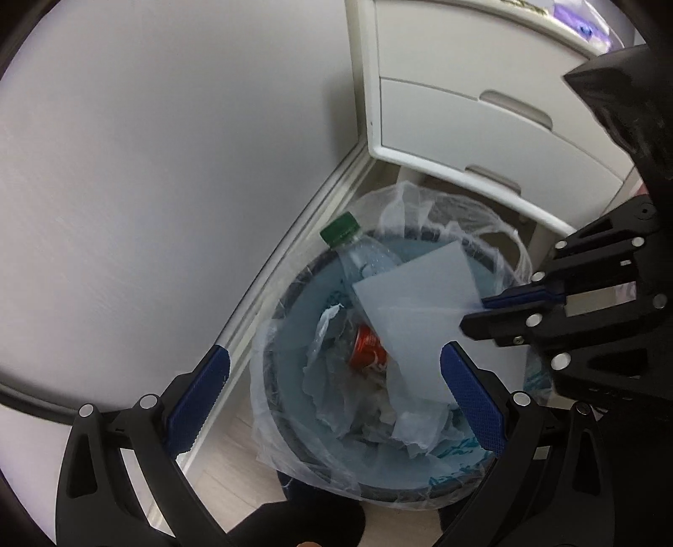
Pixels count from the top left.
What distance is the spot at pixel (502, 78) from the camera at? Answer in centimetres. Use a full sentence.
The distance between the lens and the spot at pixel (502, 78) is 17.4 centimetres.
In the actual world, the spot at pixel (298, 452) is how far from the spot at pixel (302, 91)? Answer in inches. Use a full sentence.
distance from the spot at pixel (298, 452) to the spot at pixel (302, 91) is roughly 19.0 inches
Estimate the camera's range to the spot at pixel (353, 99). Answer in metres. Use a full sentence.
In camera coordinates, the spot at pixel (353, 99) has a depth of 0.510 metres.
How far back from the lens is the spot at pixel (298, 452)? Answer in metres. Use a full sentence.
In camera coordinates, the spot at pixel (298, 452) has a depth of 0.160 metres.
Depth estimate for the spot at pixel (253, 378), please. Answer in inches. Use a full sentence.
The distance from the camera to the spot at pixel (253, 378) is 7.7 inches.
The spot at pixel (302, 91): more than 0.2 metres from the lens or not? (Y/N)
Y
